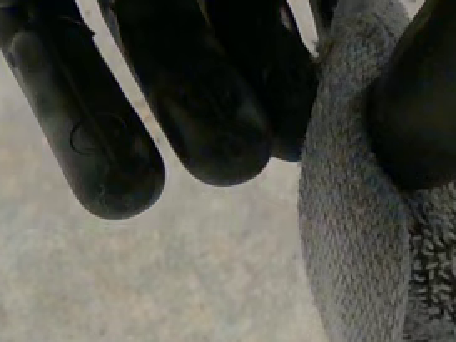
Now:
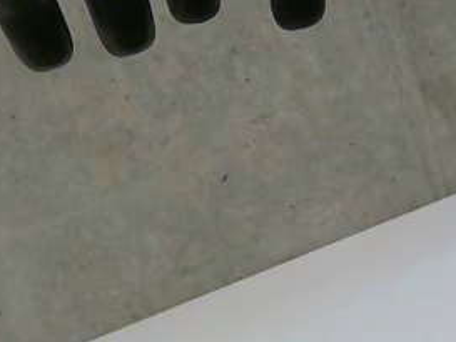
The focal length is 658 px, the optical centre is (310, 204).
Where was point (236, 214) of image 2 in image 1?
out of view
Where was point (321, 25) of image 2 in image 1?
hidden
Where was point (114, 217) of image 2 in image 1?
out of view
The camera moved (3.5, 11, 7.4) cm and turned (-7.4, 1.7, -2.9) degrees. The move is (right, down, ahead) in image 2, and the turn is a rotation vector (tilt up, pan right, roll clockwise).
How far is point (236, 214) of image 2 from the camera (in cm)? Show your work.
Match in image 1: out of view, so can't triangulate
Estimated depth ≈ 64.4 cm
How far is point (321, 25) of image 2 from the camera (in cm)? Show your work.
Match in image 1: hidden, so can't triangulate
Estimated depth ≈ 64.2 cm
